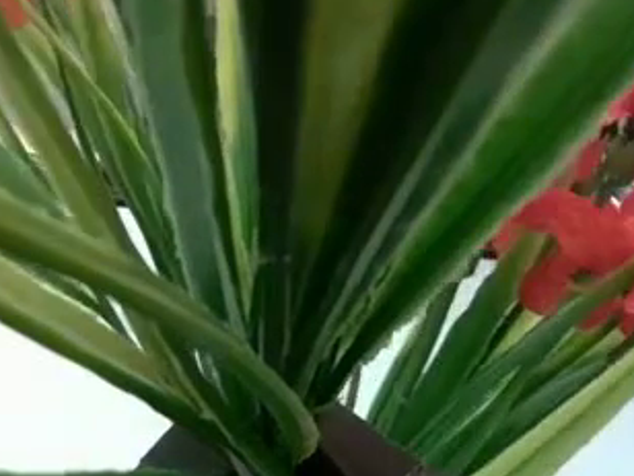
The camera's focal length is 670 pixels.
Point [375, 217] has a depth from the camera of 7.4 cm.
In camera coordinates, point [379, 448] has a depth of 7.9 cm.
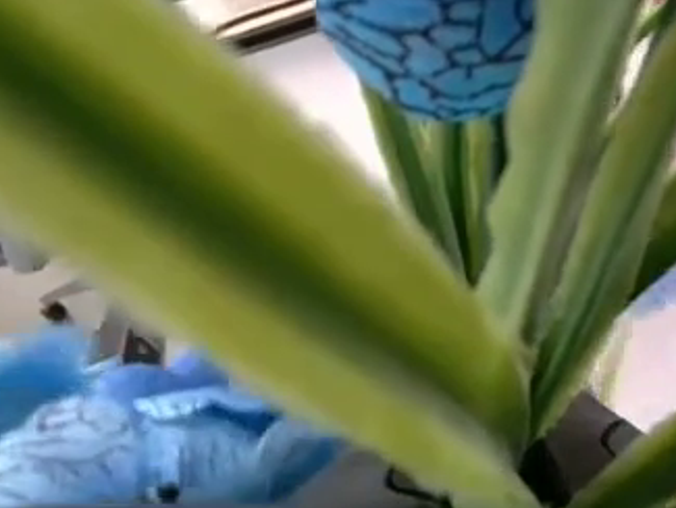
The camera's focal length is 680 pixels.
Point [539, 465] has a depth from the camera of 6.8 cm.
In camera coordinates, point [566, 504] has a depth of 6.1 cm.
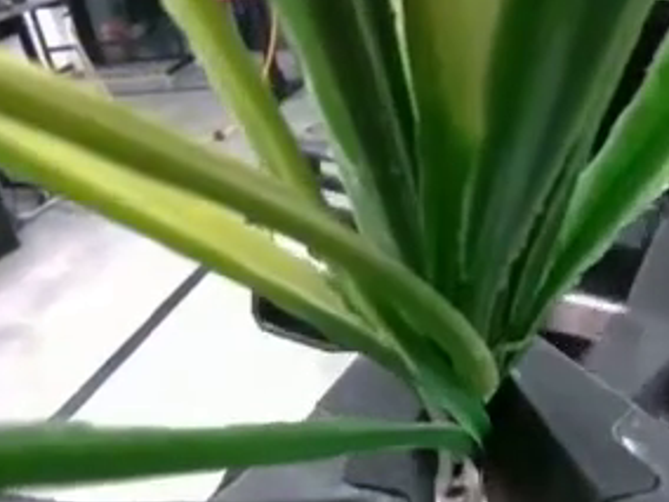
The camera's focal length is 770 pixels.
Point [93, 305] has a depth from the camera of 305.3 cm.
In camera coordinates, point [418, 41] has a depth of 7.6 cm.
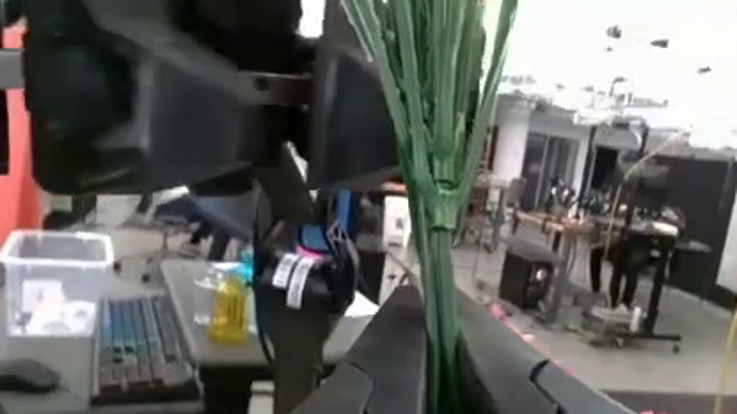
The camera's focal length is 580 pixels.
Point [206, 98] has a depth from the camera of 15.1 cm.
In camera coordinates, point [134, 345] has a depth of 102.7 cm.
